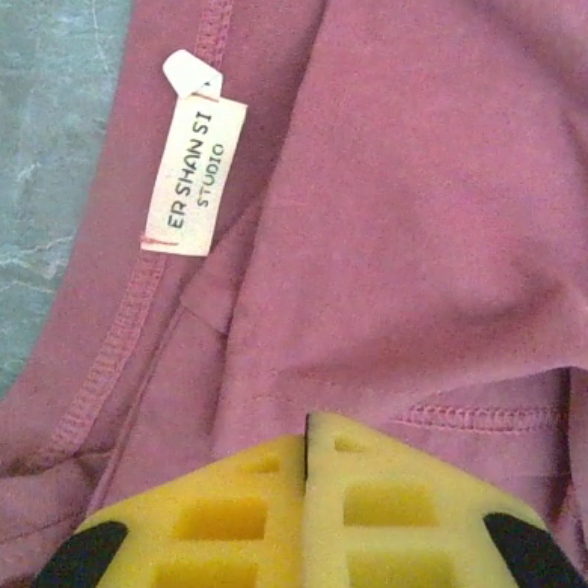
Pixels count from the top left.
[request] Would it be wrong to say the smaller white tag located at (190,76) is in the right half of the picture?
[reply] yes
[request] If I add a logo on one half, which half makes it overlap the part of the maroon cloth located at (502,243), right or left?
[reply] right
